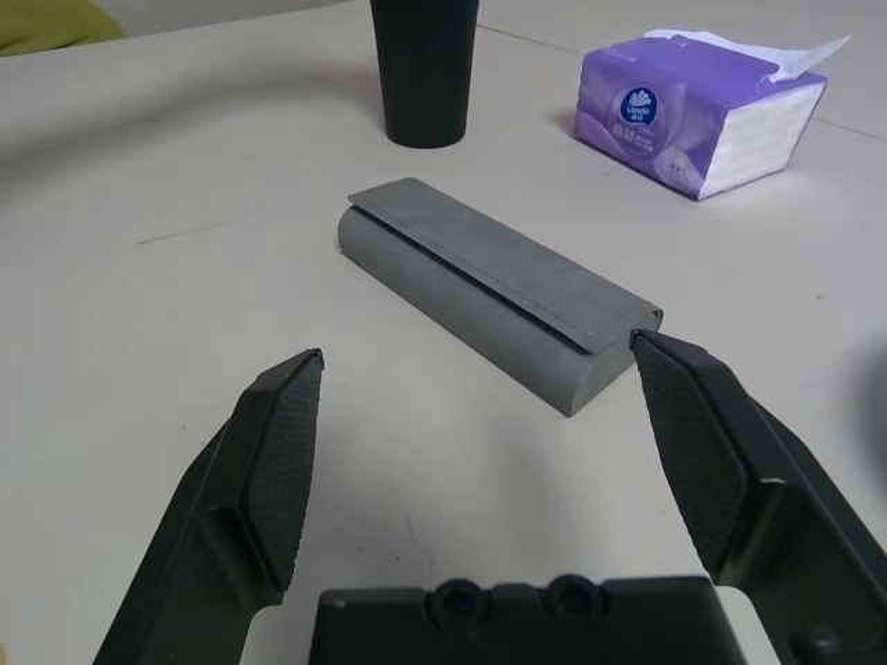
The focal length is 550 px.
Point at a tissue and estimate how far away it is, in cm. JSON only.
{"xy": [707, 111], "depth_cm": 31.3}
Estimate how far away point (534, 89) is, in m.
0.497
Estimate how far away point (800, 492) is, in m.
0.075
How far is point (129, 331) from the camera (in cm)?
25.1
